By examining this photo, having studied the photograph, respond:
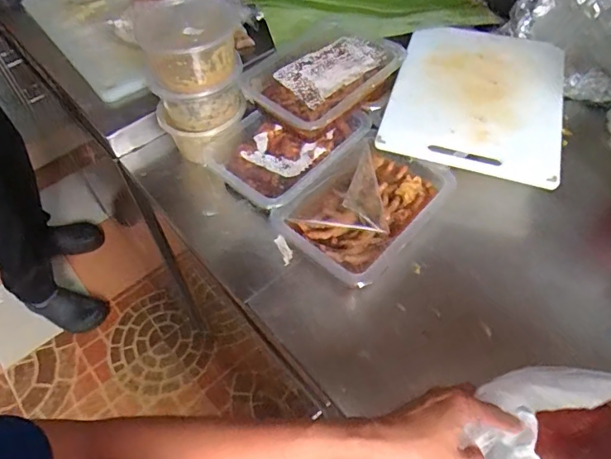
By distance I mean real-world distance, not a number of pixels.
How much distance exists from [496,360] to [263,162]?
33.3 centimetres

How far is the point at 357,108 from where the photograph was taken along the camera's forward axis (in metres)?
0.611

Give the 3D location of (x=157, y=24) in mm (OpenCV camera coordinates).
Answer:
(-196, -271, 601)

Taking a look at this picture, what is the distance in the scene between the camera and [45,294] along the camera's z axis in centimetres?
126.6

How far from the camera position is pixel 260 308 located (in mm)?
522

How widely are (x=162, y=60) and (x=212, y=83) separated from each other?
0.197ft

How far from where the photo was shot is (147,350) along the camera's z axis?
132.2 cm

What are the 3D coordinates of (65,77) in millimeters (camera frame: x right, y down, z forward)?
(-401, -255, 760)

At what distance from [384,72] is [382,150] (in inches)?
4.08

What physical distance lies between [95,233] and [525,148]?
1.347 metres

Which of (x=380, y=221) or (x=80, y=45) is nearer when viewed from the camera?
(x=380, y=221)

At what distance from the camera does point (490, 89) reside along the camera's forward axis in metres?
0.625

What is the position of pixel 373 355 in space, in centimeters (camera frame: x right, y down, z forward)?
(7.2, 13.4, 50.4)

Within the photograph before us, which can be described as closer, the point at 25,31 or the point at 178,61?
the point at 178,61

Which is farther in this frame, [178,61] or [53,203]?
[53,203]

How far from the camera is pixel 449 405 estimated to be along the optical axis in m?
0.364

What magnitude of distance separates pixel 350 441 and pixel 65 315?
47.72 inches

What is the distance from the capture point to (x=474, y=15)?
0.730 meters

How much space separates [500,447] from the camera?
41.1 centimetres

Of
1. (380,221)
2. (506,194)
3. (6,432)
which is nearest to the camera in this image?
(6,432)

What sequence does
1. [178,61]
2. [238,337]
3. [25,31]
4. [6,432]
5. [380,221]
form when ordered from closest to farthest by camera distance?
[6,432] < [178,61] < [380,221] < [25,31] < [238,337]

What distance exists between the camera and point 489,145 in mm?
574

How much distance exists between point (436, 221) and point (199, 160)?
32.3 centimetres
